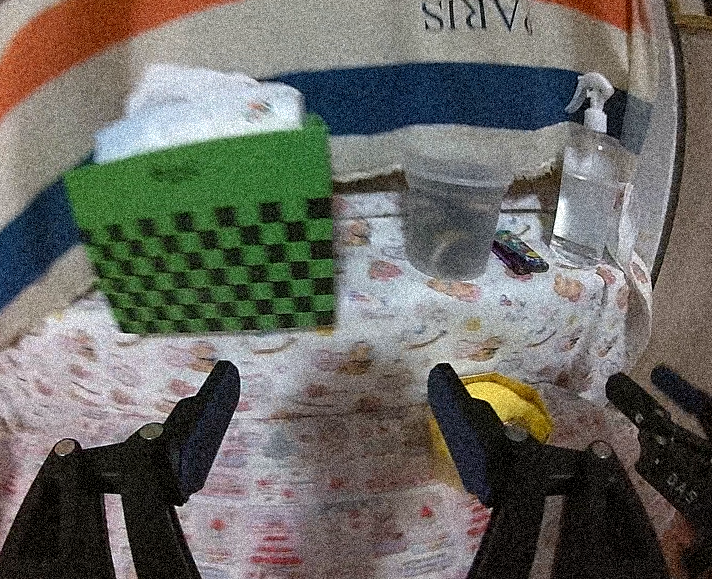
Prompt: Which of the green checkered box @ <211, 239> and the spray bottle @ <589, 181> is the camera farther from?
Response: The spray bottle, by depth.

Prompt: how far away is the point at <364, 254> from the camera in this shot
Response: About 12.2 in from the camera.

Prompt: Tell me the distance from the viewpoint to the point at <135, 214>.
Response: The point at <135, 214> sits about 6.3 in away.

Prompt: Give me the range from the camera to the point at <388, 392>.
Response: It's 12.0 in away.

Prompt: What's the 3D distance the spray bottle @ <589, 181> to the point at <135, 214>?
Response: Somewhere around 16.2 in.

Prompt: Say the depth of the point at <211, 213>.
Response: The camera is 6.6 in from the point at <211, 213>.

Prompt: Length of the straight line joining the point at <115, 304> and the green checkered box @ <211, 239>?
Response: About 3.9 in, straight-line.

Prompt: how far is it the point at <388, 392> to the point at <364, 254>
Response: 5.3 in

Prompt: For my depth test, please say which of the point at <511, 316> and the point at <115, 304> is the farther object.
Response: The farther one is the point at <511, 316>.

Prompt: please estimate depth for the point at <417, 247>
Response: Its depth is about 11.0 in.

